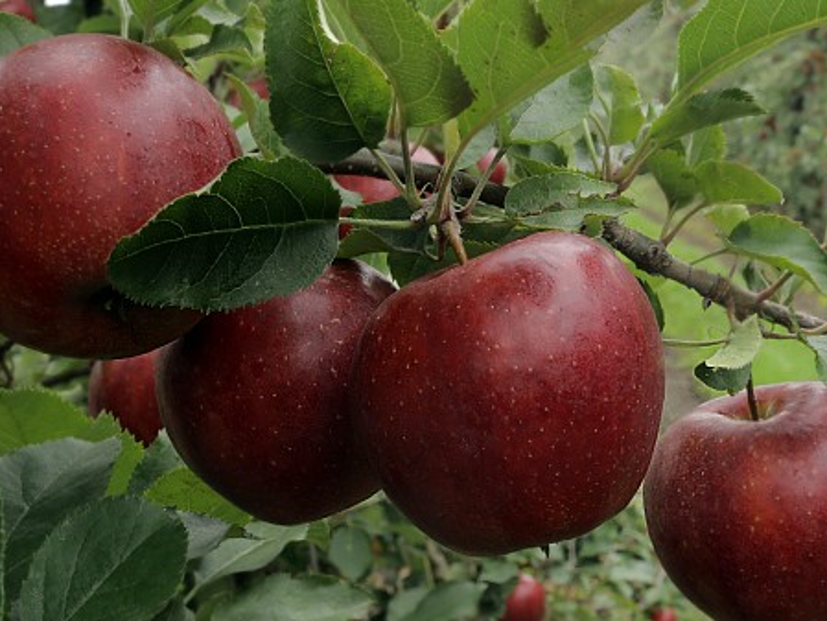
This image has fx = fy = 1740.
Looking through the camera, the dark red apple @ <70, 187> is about 39 cm away.
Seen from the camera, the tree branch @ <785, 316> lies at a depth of 53 cm.
